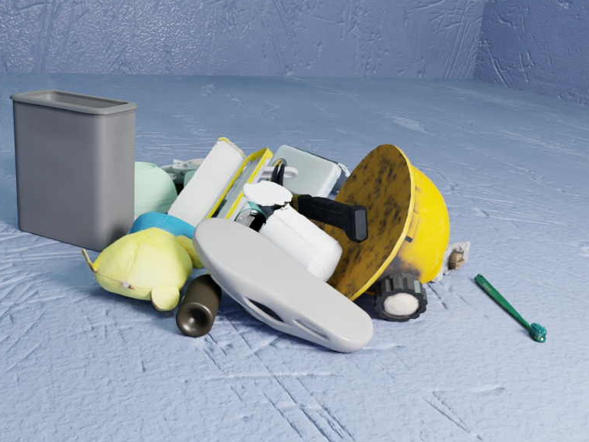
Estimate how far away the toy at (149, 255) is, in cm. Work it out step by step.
Edges: (98, 283), (194, 227)
True span across the line of sight ≈ 15.3 cm
Span in pixels = √((194 - 98)² + (283 - 227)²) = 111 px
Focal length ≈ 700 px
Distance from the camera = focal length · true span / span in pixels = 700 · 15.3 / 111 = 96.5 cm
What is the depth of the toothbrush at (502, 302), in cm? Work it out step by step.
Edges: (473, 279), (546, 340)
True span across the line of sight ≈ 13.0 cm
Span in pixels = √((546 - 473)² + (340 - 279)²) = 95 px
Distance from the camera = focal length · true span / span in pixels = 700 · 13.0 / 95 = 95.8 cm
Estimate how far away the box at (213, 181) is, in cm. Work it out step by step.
Edges: (168, 213), (270, 150)
True span across the line of sight ≈ 20.4 cm
Span in pixels = √((270 - 168)² + (213 - 150)²) = 120 px
Distance from the camera = focal length · true span / span in pixels = 700 · 20.4 / 120 = 119.0 cm
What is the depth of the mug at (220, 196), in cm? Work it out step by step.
Edges: (181, 184), (237, 184)
True span across the line of sight ≈ 10.2 cm
Span in pixels = 237 - 181 = 56 px
Distance from the camera = focal length · true span / span in pixels = 700 · 10.2 / 56 = 127.5 cm
